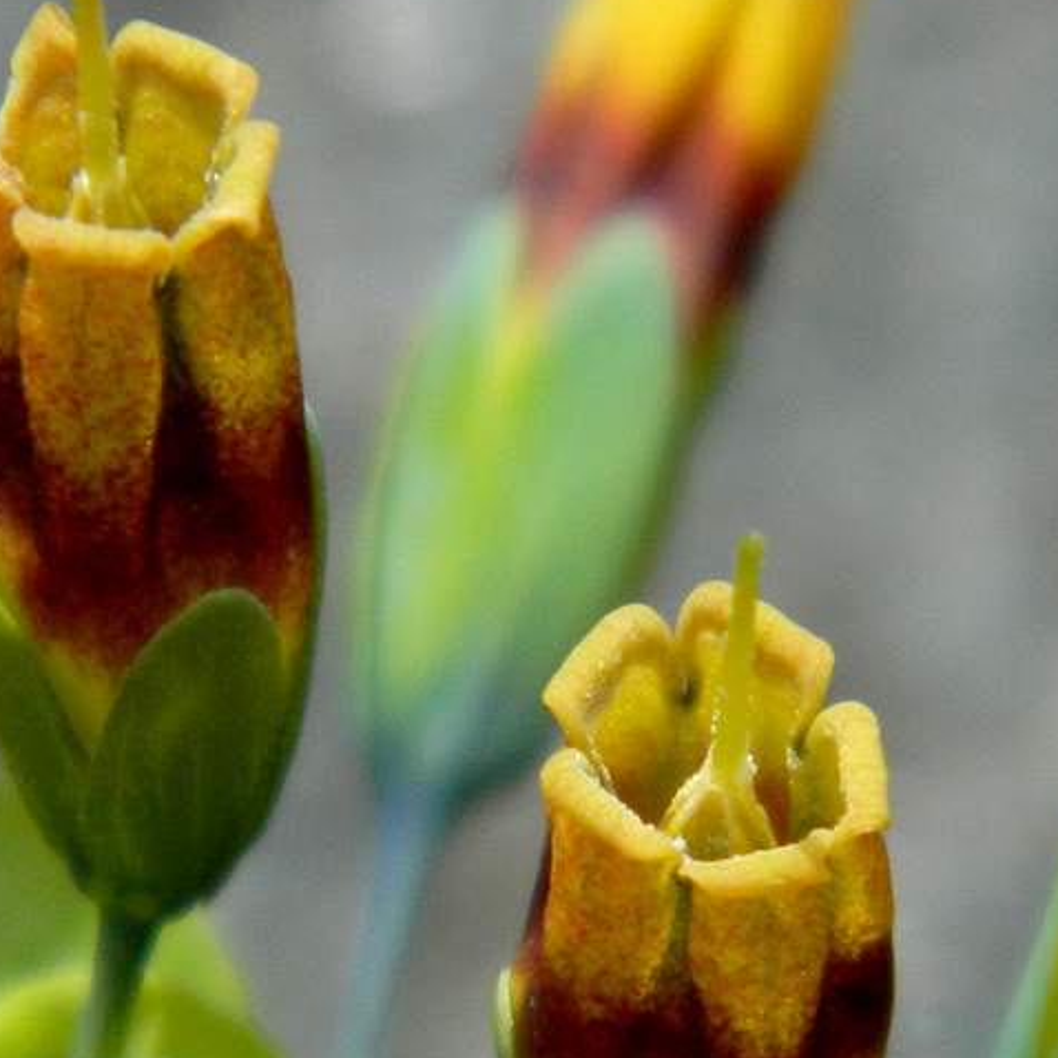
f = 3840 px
The z-distance from the camera to the yellow and red flower at (698, 961) is 5.0cm.
In this image, the depth of the bluish-green leaf at (512, 499) is roughly 6.8cm.
In this image, the depth of the flower bud at (600, 284) is roughly 6.9cm.
The distance between the lens and the point at (654, 255) is 6.9cm.
The direct distance between the flower bud at (600, 284) and the yellow and red flower at (698, 961) works out to 2.2cm.
In camera coordinates, the point at (492, 742) has a depth of 6.8cm.
In camera coordinates, the point at (231, 339) has a depth of 5.1cm.
